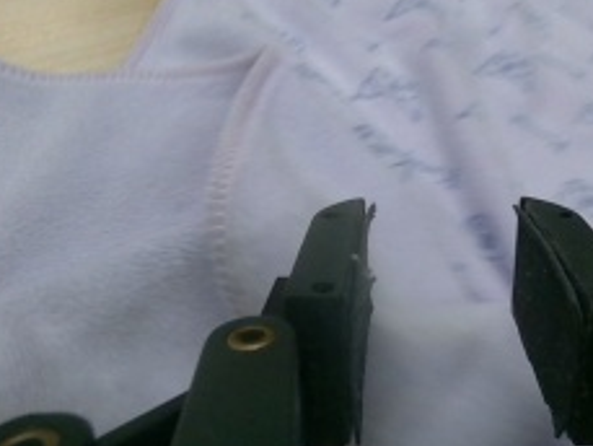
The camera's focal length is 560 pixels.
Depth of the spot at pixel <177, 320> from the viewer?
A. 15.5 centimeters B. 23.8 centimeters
A
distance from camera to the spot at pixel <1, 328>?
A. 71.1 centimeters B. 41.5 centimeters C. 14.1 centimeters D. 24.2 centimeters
C
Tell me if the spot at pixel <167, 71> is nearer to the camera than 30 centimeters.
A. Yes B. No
A
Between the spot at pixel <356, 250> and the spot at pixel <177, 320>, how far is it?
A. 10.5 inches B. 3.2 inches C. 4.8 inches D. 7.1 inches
B
